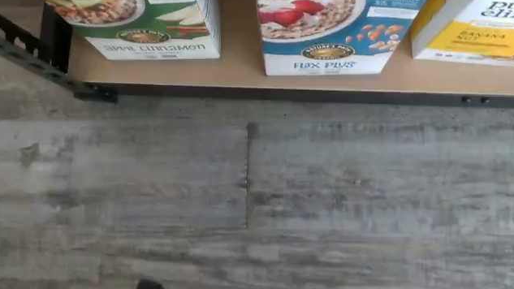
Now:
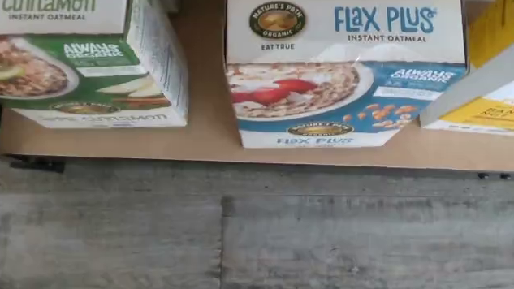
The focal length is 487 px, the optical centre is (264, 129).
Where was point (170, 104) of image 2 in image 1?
[208, 33]
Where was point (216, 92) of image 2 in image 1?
[243, 31]
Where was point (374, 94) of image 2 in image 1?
[368, 15]
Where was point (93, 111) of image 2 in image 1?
[149, 40]
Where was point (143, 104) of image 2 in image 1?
[188, 32]
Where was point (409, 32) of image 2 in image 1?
out of view
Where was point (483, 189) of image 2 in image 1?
[469, 116]
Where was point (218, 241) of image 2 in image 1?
[244, 159]
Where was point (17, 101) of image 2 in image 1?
[93, 29]
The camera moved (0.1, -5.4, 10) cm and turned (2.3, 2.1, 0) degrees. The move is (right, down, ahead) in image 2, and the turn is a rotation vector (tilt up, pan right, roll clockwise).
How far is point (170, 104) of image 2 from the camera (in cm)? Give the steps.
In image 1: (208, 33)
Lens distortion: small
Without the rotation = (208, 33) rotated by (-2.3, -2.1, 0) degrees = (190, 53)
Disparity in y = 53 - 104 = -51 px
Pixels from centre = 53 - 129 = -76 px
Depth = (focal length × move down - pixels from centre × move ahead) / disparity = (487 × (-5.4) - (-76) × 10) / (-51) = (-2629.8 - (-760)) / (-51) = -1869.8 / (-51) = 36.7 cm
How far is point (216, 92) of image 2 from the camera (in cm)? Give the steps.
In image 1: (243, 31)
Lens distortion: small
Without the rotation = (243, 31) rotated by (-2.3, -2.1, 0) degrees = (225, 51)
Disparity in y = 51 - 92 = -41 px
Pixels from centre = 51 - 129 = -78 px
Depth = (focal length × move down - pixels from centre × move ahead) / disparity = (487 × (-5.4) - (-78) × 10) / (-41) = (-2629.8 - (-780)) / (-41) = -1849.8 / (-41) = 45.1 cm
